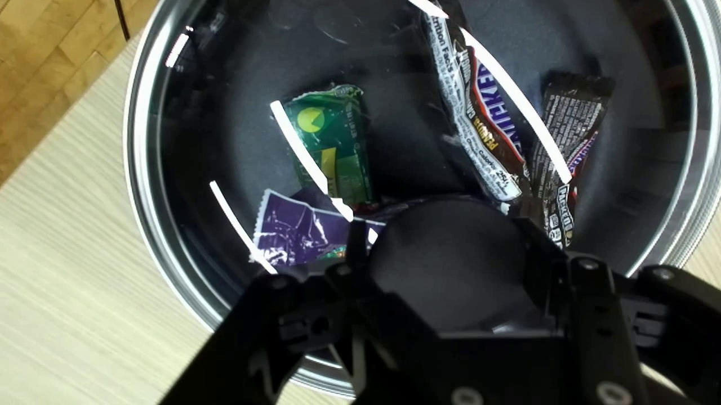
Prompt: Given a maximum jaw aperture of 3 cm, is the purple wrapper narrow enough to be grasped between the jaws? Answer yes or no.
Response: No

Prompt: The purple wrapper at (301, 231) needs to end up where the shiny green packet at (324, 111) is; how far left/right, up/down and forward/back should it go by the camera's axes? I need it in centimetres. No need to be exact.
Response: Right by 1 cm; up by 6 cm; forward by 1 cm

